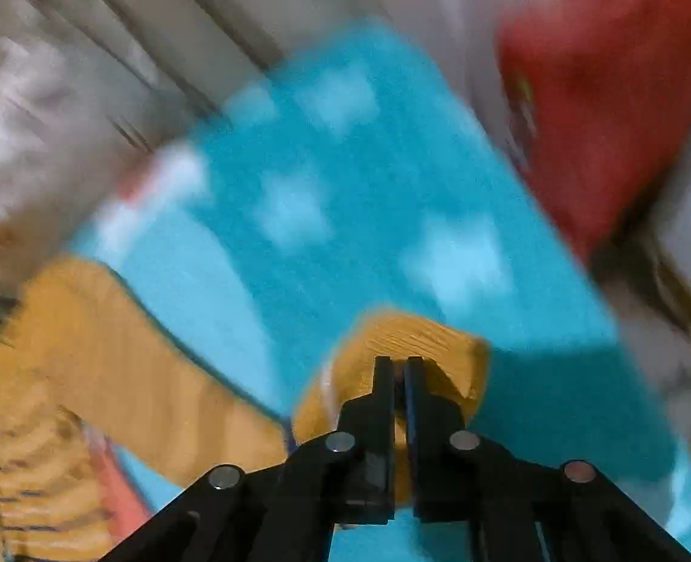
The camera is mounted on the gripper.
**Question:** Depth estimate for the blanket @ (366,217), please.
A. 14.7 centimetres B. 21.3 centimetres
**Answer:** B

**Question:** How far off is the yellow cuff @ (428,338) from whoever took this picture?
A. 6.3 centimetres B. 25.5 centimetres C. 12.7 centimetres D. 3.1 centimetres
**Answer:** C

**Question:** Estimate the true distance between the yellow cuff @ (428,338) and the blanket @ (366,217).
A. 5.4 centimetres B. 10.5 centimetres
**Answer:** B

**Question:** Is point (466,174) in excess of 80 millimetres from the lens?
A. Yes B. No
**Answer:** A

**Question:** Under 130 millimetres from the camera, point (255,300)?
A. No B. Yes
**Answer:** A

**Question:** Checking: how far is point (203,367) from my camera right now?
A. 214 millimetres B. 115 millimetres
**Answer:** A

